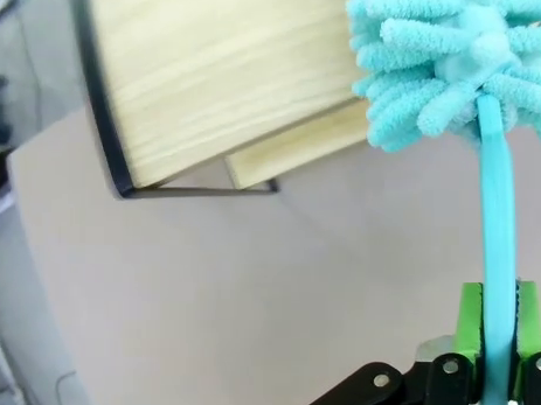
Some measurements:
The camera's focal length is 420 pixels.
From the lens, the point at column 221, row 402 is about 18.6 in away.
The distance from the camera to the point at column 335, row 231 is 19.4 in.
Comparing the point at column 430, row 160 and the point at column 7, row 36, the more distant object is the point at column 7, row 36.
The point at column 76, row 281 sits 18.3 in from the camera.
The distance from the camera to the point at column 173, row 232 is 18.7 in.
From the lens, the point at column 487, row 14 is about 4.4 in away.
